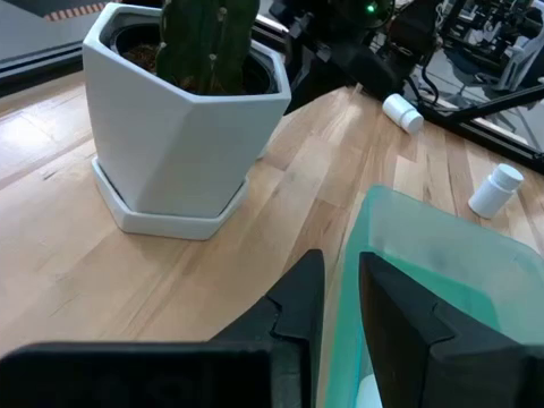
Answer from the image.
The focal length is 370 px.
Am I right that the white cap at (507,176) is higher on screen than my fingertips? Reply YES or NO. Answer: YES.
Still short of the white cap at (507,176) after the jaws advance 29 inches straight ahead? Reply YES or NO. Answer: NO.
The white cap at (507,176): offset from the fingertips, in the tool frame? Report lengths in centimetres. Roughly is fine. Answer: 24 to the right, then 7 down, then 36 forward
